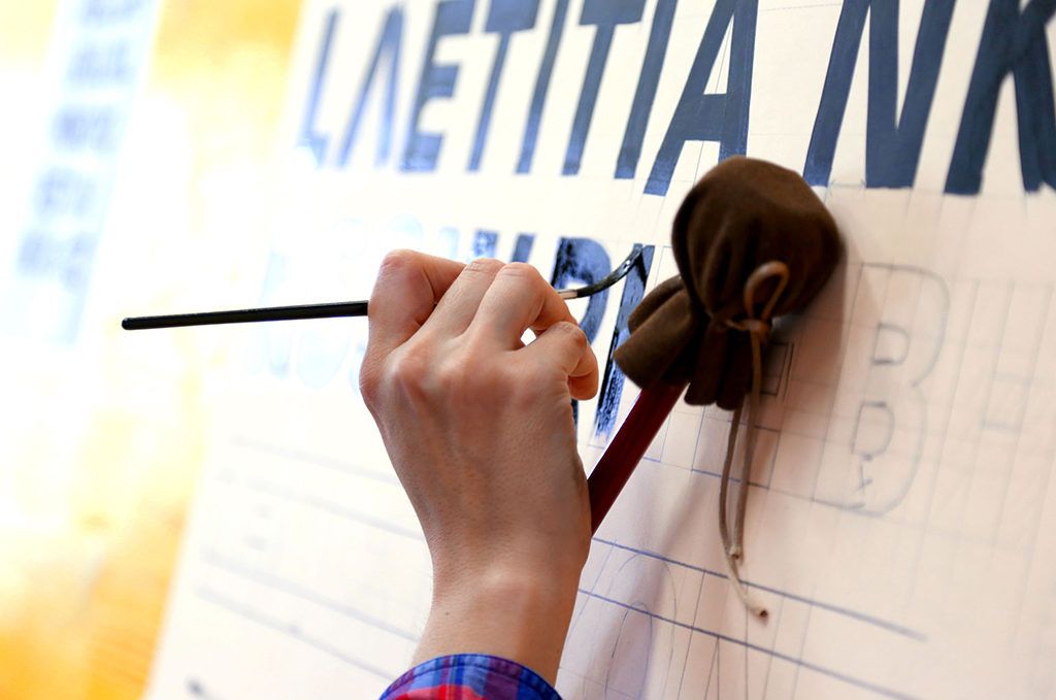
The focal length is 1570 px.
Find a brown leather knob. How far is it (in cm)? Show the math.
Location: (721, 272)
Edge pixels: (648, 387), (793, 171)
Size in the image = √((793 − 648)² + (387 − 171)²) = 260 px
True size ≈ 10.0 cm
Depth = focal length × true size ÷ size in the image = 1570 × 10.0 ÷ 260 = 60.4 cm
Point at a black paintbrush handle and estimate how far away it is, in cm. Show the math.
Location: (249, 315)
Edge pixels: (122, 324), (364, 307)
Size in the image = √((364 − 122)² + (324 − 307)²) = 243 px
True size ≈ 10.8 cm
Depth = focal length × true size ÷ size in the image = 1570 × 10.8 ÷ 243 = 69.8 cm
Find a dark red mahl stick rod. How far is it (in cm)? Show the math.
Location: (628, 446)
Edge pixels: (590, 531), (666, 384)
Size in the image = √((666 − 590)² + (531 − 384)²) = 165 px
True size ≈ 6.8 cm
Depth = focal length × true size ÷ size in the image = 1570 × 6.8 ÷ 165 = 64.7 cm
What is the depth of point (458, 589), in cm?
60.6
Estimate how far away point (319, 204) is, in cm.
85.5
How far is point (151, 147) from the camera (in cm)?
97.1
